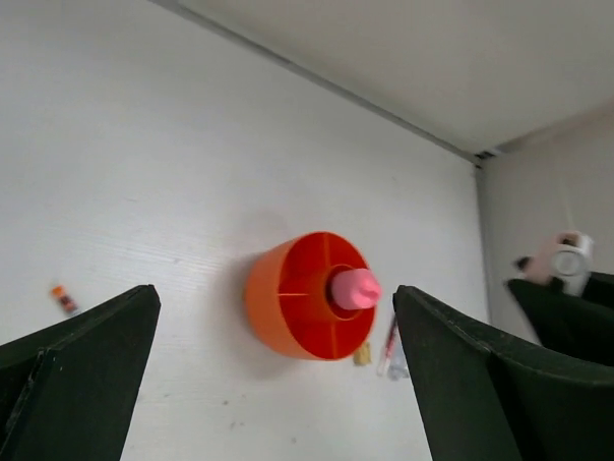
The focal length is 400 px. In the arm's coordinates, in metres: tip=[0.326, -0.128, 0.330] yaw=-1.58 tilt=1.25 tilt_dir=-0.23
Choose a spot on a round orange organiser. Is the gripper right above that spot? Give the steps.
Round orange organiser: at (296, 314)
Going straight down, the gripper lands at: (110, 341)
Error right in the picture ≈ 0.187 m
Error up in the picture ≈ 0.035 m
Picture right, in the arm's axes = (cos(yaw), sin(yaw)) = (cos(-1.58), sin(-1.58)) = (-0.009, -1.000)
Picture up, in the arm's axes = (-sin(yaw), cos(yaw)) = (1.000, -0.009)
Move = error right × picture right + error up × picture up = 0.187 × (-0.009, -1.000) + 0.035 × (1.000, -0.009) = (0.033, -0.187) m
New position = tip + move = (0.326, -0.128) + (0.033, -0.187) = (0.359, -0.315) m
Distance to move = √(0.033² + (-0.187)²) = 0.190 m
Lined up (within 0.02 m)? 0.190 ≥ 0.02, so no
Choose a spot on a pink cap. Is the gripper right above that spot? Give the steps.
Pink cap: at (355, 287)
Going straight down, the gripper lands at: (110, 341)
Error right in the picture ≈ 0.195 m
Error up in the picture ≈ 0.052 m
Picture right, in the arm's axes = (cos(yaw), sin(yaw)) = (cos(-1.58), sin(-1.58)) = (-0.009, -1.000)
Picture up, in the arm's axes = (-sin(yaw), cos(yaw)) = (1.000, -0.009)
Move = error right × picture right + error up × picture up = 0.195 × (-0.009, -1.000) + 0.052 × (1.000, -0.009) = (0.050, -0.195) m
New position = tip + move = (0.326, -0.128) + (0.050, -0.195) = (0.376, -0.323) m
Distance to move = √(0.050² + (-0.195)²) = 0.201 m
Lined up (within 0.02 m)? 0.201 ≥ 0.02, so no
